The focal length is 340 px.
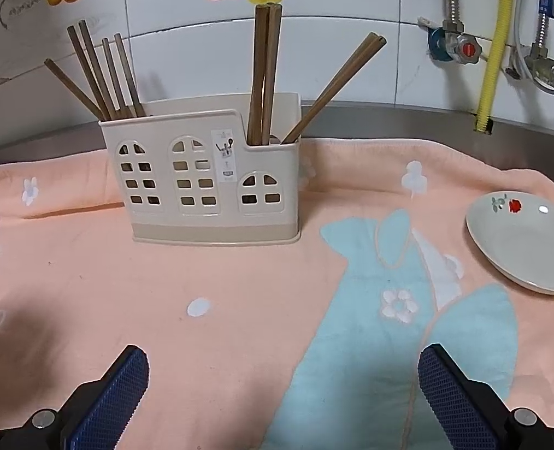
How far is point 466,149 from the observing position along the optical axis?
0.379 metres

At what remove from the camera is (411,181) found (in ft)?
1.314

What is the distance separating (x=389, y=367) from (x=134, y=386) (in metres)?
0.187

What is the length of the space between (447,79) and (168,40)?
34.9 cm

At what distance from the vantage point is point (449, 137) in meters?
0.376

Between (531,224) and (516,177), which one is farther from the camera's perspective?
(516,177)

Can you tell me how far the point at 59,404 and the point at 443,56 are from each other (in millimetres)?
522

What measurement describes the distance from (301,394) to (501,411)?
6.46 inches

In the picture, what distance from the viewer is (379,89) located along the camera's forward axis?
0.379 meters

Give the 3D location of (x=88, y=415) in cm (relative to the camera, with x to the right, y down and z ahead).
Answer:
(-4.8, 4.7, 6.5)

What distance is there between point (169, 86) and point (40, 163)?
236mm

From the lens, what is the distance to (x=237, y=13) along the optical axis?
1.103ft

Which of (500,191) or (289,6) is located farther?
(500,191)

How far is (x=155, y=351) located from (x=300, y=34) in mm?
361

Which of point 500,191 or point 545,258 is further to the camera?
point 500,191

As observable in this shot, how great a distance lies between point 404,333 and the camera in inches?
9.56

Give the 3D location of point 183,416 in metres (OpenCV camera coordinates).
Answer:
(-0.063, 0.127, 0.192)

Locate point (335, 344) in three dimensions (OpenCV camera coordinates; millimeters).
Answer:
(44, 90, 240)

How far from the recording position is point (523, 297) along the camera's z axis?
25.6 cm

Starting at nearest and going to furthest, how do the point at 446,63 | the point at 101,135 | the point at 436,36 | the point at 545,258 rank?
the point at 545,258, the point at 436,36, the point at 446,63, the point at 101,135

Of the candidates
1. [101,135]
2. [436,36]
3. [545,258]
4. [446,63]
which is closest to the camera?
[545,258]

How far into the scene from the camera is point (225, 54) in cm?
36.7

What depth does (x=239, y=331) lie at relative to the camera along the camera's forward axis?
25.5 cm
